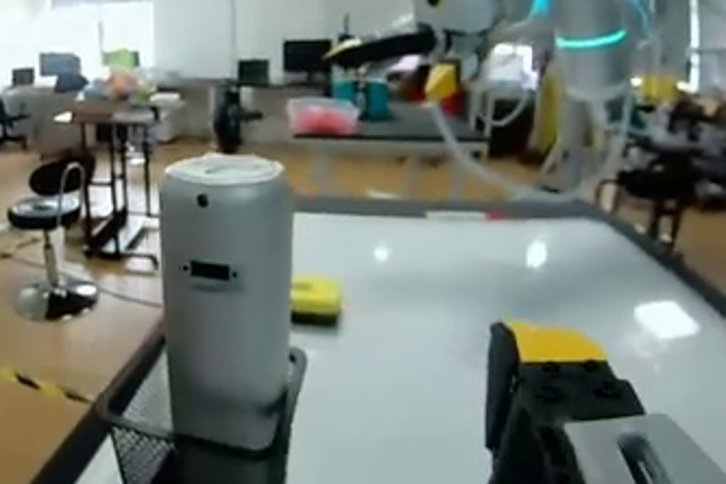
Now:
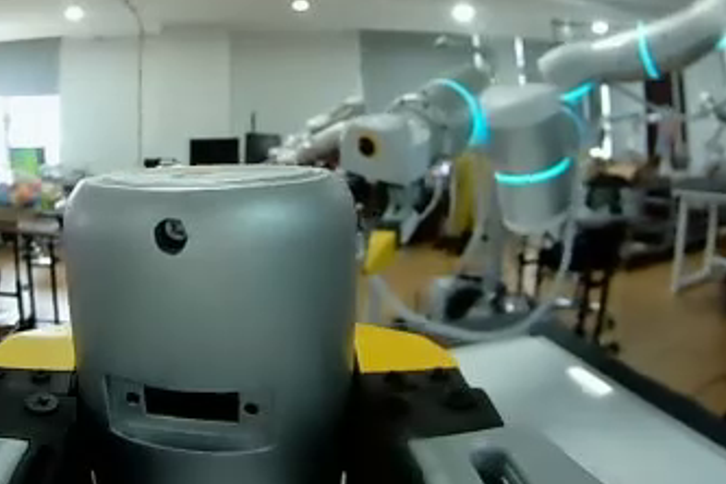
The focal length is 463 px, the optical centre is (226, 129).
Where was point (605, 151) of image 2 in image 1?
[691, 84]
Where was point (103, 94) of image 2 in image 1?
out of view
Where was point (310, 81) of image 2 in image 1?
out of view
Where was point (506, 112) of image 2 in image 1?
out of view
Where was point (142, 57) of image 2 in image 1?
out of view
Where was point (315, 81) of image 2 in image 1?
out of view
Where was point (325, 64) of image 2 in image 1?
out of view
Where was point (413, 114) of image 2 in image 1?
out of view
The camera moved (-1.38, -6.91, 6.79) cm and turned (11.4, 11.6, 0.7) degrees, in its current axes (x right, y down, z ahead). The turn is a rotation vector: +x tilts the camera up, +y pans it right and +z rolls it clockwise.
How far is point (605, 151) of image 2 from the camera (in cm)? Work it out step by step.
Same point in image 1: (691, 84)
Lens distortion: too large to triangulate
Depth by eye ≈ 382.8 cm
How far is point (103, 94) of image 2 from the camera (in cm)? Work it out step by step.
Same point in image 1: out of view, so can't triangulate
Depth by eye ≈ 499.8 cm
